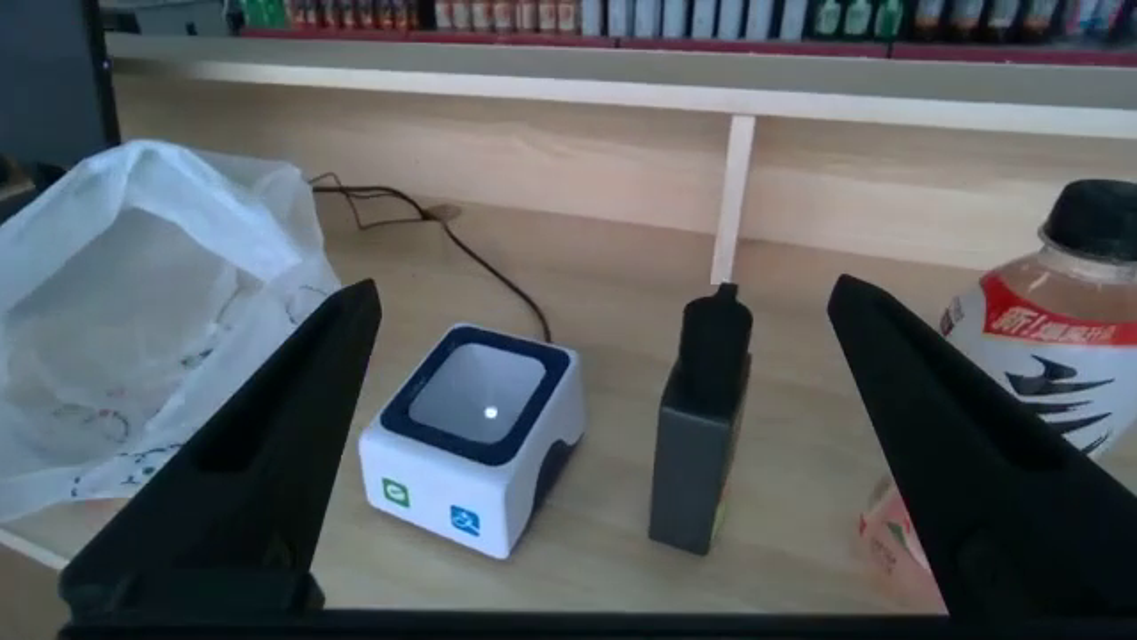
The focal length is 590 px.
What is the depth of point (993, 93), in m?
0.400
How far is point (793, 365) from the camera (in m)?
0.454
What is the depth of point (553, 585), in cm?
30.6
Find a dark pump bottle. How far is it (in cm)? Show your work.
Position in the image: (700, 443)
Edge pixels: (659, 408), (739, 423)
Size in pixels = √((739 - 659)² + (423 - 408)²) = 81 px
True size ≈ 3.6 cm
Distance = focal length · true size / size in pixels = 590 · 3.6 / 81 = 26.2 cm
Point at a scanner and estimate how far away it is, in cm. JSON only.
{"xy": [473, 436], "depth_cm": 31.8}
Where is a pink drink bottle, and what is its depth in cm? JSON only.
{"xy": [1049, 356], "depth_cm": 19.6}
